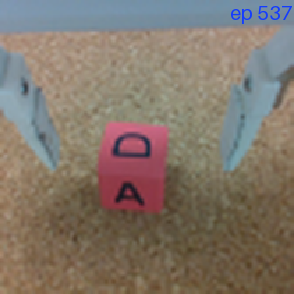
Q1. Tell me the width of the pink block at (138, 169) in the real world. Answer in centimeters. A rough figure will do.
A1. 3cm

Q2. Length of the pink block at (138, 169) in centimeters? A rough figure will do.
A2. 4cm

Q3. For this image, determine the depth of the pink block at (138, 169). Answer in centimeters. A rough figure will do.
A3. 18cm

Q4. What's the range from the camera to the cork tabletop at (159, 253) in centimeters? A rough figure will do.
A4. 19cm

